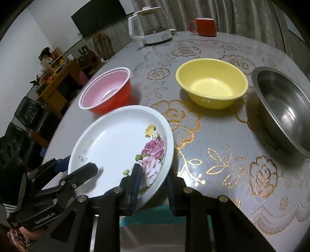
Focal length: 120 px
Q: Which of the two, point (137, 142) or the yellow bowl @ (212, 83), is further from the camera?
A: I'd go with the yellow bowl @ (212, 83).
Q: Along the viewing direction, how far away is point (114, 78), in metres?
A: 0.246 metres from the camera.
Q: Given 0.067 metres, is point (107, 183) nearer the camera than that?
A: no
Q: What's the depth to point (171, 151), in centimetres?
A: 11.7 centimetres.
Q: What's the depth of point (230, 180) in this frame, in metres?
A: Estimated at 0.116 metres.
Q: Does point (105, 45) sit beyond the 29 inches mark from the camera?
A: yes
